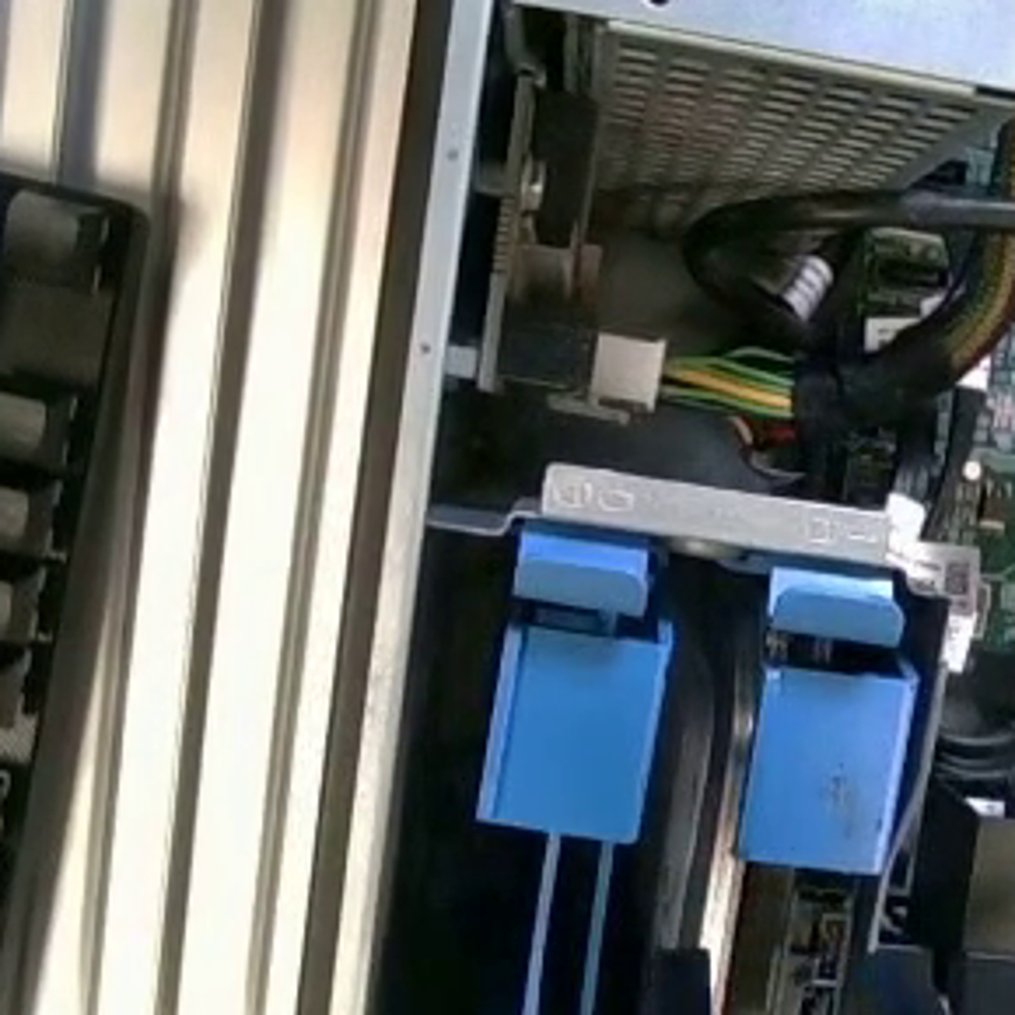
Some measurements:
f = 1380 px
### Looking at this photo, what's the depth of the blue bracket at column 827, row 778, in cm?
around 18.0 centimeters

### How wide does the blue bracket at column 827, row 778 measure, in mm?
around 20 millimeters

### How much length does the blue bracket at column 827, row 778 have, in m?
around 0.039 meters

